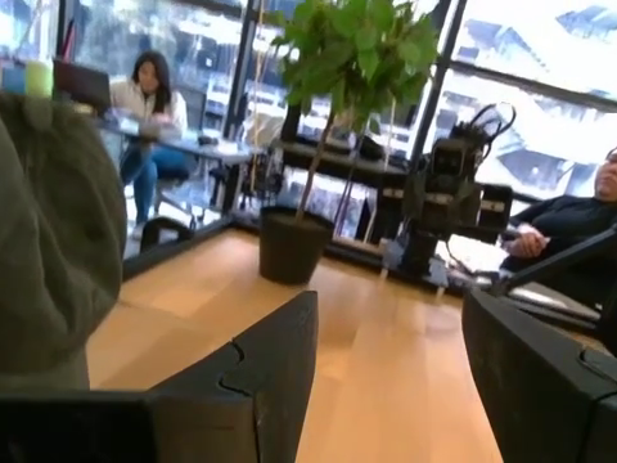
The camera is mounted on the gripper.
Sideways adjustment for the lighter cap at (3, 245)?
Answer:
left: 14.5 cm
The lighter cap at (3, 245) — how far ahead of the fingertips along the approach axis?
Answer:
5.6 cm
